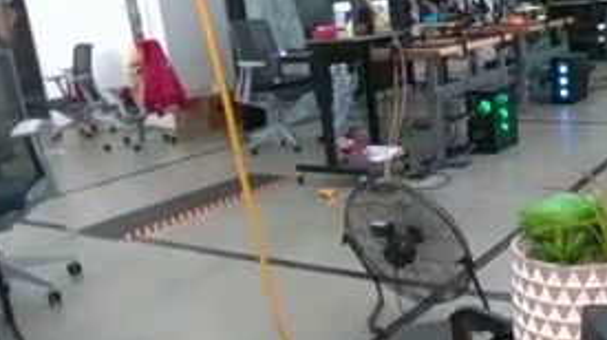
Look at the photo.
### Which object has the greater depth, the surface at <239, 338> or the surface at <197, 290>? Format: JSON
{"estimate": "surface at <197, 290>"}

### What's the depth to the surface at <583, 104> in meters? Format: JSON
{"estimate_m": 5.70}

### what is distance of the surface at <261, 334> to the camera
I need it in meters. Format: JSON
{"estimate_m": 2.83}

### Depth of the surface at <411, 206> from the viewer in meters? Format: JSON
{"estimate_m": 2.60}

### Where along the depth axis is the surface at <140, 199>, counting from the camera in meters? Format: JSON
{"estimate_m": 5.01}

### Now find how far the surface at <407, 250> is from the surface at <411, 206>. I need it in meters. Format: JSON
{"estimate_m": 0.17}

